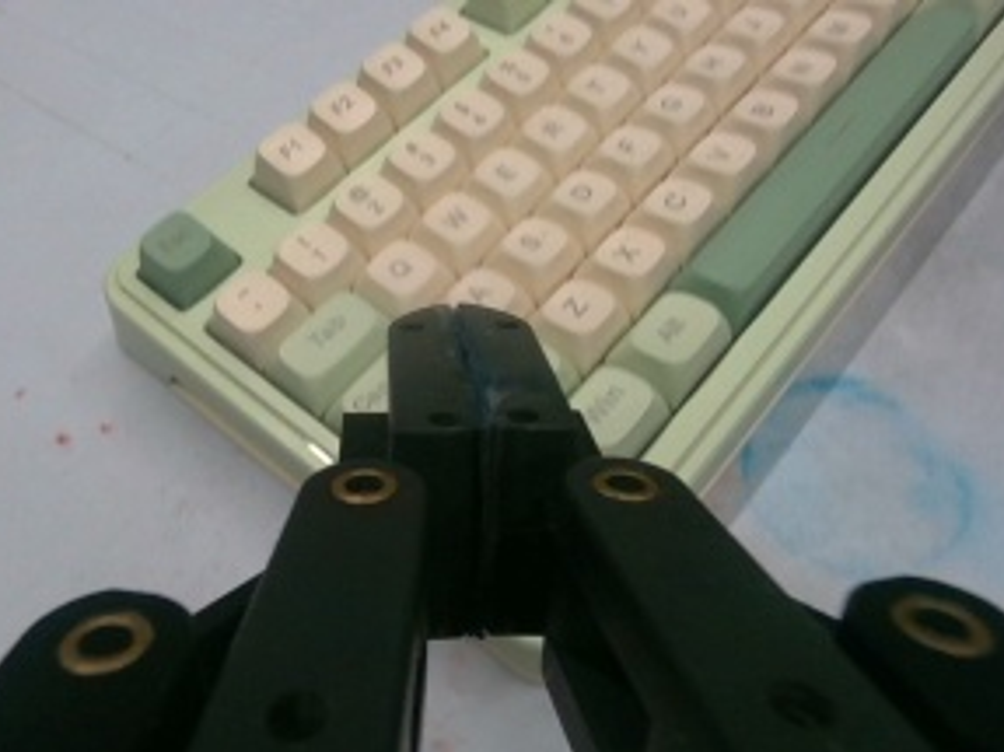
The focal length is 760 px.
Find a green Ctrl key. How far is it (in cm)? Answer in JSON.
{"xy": [187, 260], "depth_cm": 17.4}
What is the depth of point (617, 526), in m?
0.07
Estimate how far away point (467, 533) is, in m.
0.09
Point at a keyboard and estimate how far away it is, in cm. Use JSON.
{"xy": [638, 169], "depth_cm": 17.8}
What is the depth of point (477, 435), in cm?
8.5
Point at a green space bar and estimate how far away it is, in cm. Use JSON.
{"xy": [753, 250], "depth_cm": 16.2}
